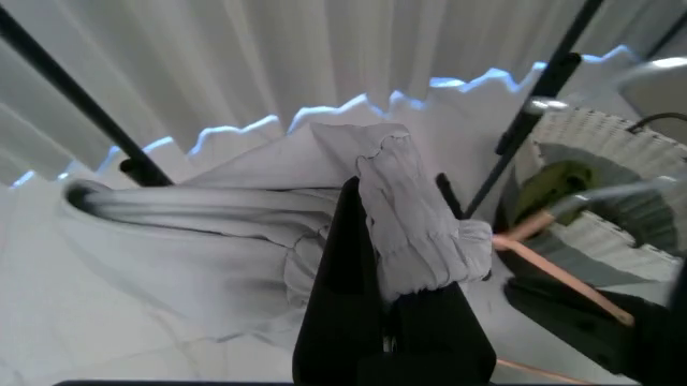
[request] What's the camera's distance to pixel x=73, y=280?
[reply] Approx. 1.193 metres
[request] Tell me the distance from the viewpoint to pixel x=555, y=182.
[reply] Approx. 0.729 metres
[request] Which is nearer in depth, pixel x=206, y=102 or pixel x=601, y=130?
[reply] Pixel x=601, y=130
